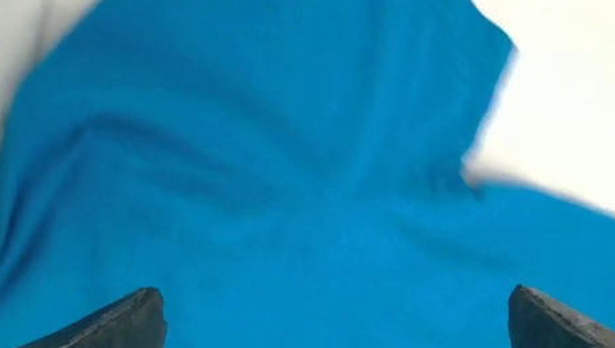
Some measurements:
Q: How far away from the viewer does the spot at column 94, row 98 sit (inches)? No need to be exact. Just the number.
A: 9
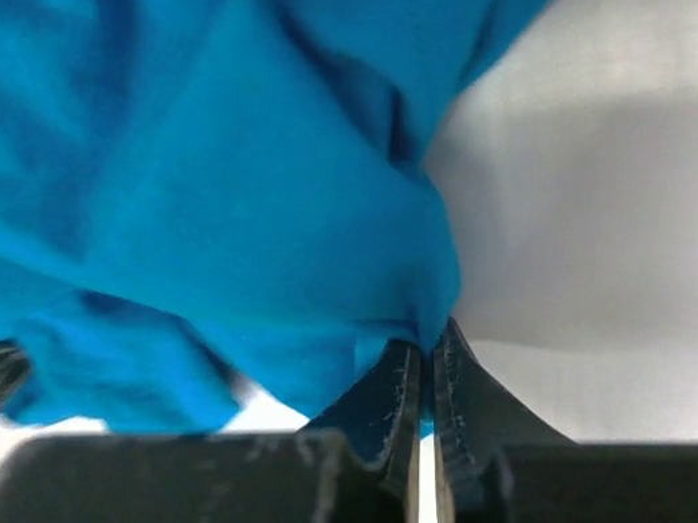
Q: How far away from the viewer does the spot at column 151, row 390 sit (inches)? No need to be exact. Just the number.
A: 8
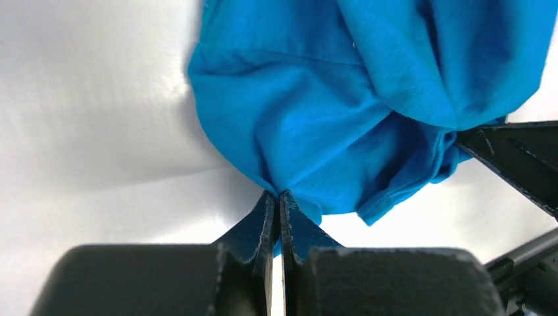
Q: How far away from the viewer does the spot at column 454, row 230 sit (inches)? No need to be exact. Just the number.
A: 11
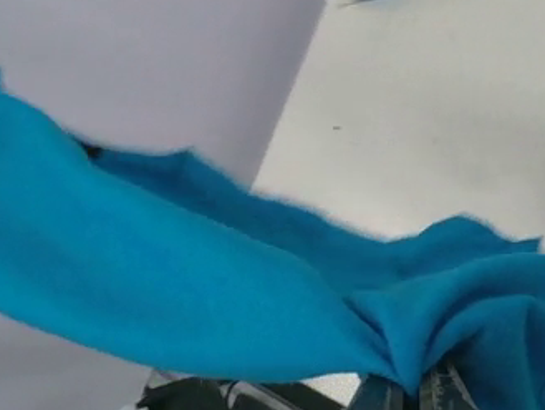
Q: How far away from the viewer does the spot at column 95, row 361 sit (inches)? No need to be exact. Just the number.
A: 38
